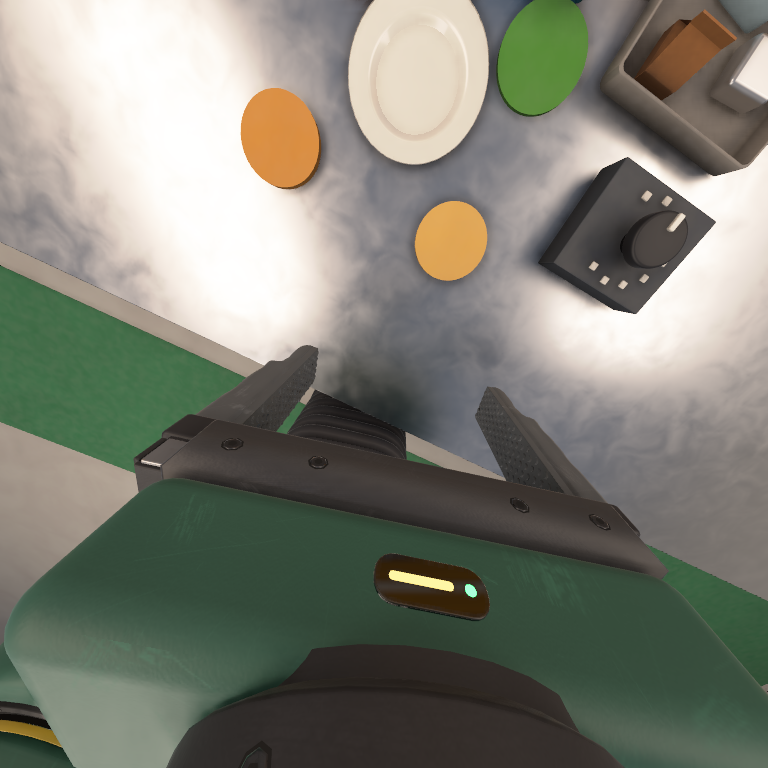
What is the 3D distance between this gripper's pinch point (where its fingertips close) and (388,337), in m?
0.333

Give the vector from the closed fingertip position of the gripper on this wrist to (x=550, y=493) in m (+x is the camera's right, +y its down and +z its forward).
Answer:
(0.035, 0.030, -0.109)

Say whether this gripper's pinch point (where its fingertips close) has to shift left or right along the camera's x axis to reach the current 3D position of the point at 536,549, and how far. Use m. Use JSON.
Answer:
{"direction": "right", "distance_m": 0.022}

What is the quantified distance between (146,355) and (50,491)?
1336mm

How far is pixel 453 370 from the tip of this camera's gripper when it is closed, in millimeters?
364

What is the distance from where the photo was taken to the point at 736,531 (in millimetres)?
658

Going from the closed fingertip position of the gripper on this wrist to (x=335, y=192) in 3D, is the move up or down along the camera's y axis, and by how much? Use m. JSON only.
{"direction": "up", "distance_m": 0.289}

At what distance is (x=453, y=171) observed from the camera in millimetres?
409

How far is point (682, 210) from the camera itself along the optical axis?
1.232 feet

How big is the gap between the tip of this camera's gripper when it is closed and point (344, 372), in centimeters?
36.3

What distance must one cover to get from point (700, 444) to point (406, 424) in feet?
1.965

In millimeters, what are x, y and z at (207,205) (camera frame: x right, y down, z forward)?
(-275, -278, 437)

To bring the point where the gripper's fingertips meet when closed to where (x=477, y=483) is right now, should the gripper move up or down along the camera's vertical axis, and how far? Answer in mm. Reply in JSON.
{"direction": "down", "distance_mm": 26}

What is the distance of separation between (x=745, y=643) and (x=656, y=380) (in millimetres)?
3469

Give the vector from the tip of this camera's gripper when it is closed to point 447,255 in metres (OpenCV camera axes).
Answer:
(0.089, -0.201, 0.255)

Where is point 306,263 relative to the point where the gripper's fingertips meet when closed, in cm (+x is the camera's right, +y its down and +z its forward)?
(-13.9, -19.9, 27.9)

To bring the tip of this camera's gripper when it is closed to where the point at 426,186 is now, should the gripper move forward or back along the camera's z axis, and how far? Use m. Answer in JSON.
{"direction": "forward", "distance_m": 0.232}

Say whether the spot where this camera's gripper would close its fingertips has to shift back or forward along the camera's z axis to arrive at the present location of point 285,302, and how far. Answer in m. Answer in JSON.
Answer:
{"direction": "forward", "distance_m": 0.305}

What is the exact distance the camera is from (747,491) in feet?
2.009

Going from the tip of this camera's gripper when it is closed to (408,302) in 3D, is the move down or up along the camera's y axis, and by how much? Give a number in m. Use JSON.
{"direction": "up", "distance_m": 0.140}
